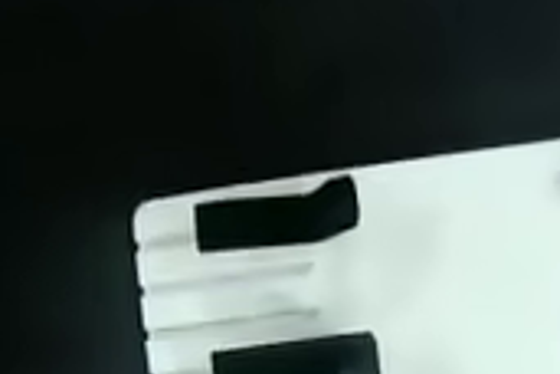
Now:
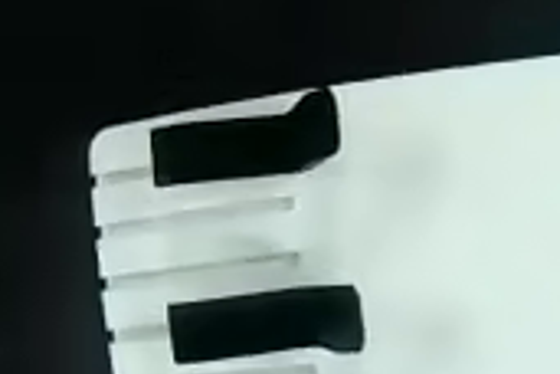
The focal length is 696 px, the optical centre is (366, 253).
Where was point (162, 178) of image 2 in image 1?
[203, 246]
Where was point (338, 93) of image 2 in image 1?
[356, 177]
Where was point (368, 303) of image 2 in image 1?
[383, 347]
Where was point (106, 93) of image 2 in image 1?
[132, 164]
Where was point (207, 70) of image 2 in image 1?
[237, 153]
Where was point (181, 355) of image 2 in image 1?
out of view
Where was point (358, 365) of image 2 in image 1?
out of view
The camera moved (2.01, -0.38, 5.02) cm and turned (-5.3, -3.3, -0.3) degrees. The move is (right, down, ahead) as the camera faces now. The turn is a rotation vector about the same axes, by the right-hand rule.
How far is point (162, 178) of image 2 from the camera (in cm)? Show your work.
In image 1: (203, 246)
Lens distortion: too large to triangulate
Depth ≈ 22.6 cm
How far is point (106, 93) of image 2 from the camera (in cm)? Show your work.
In image 1: (132, 164)
Lens distortion: too large to triangulate
Depth ≈ 25.7 cm
